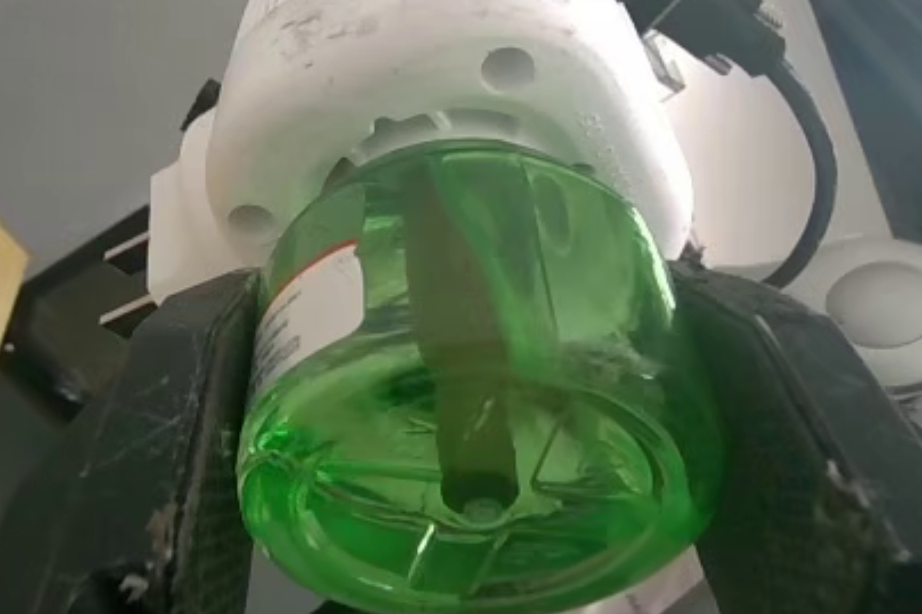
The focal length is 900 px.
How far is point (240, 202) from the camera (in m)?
0.10
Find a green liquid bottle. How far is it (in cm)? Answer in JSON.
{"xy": [482, 439], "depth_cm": 7.2}
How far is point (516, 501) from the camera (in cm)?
7.6
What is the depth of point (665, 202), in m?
0.10
